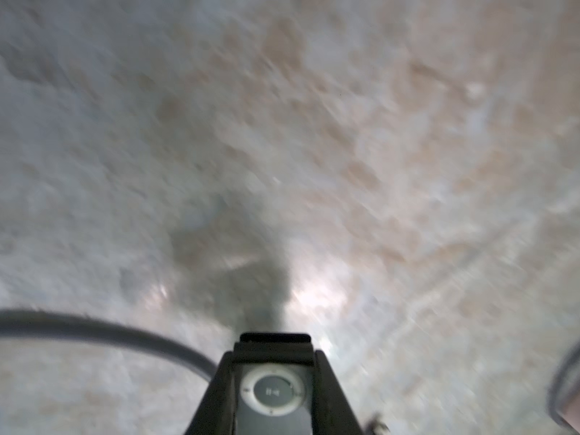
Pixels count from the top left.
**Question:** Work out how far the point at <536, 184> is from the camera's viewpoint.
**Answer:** It's about 4.8 in away.

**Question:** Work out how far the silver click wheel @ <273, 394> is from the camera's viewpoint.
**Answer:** It's about 3.0 in away.

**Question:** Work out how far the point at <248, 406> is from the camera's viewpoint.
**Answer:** It's about 3.0 in away.

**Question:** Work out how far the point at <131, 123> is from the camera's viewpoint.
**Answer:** It's about 2.8 in away.

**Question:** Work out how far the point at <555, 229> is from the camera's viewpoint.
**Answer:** It's about 5.4 in away.

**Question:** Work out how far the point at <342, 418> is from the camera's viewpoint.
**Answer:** It's about 2.5 in away.

